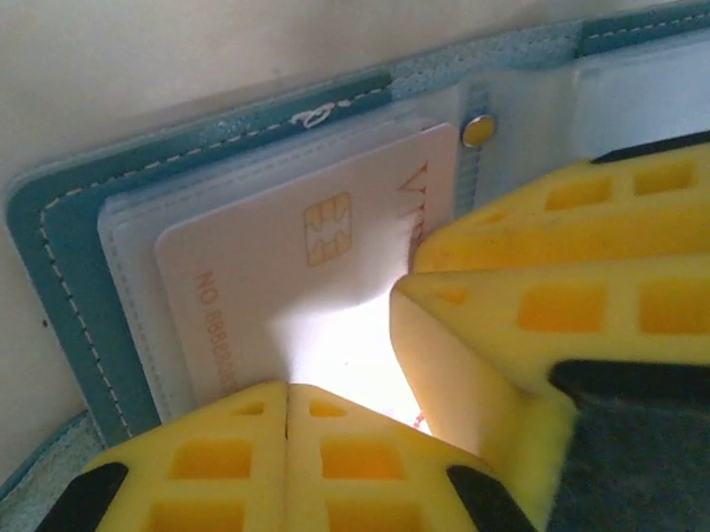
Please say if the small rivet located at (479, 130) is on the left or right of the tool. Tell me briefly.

Pretty sure it's right.

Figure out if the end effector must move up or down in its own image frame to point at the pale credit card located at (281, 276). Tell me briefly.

Nudge it up.

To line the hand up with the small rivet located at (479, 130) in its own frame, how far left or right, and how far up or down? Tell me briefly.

You'd move 1.3 inches right and 1.8 inches up.

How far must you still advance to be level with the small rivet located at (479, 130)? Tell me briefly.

Roughly 0.8 inches.

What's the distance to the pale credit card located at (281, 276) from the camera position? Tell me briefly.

Roughly 3.2 inches from the viewpoint.

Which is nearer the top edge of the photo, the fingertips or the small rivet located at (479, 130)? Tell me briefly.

The small rivet located at (479, 130) is closer to the top edge than the fingertips.

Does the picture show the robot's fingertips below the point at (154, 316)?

Yes.

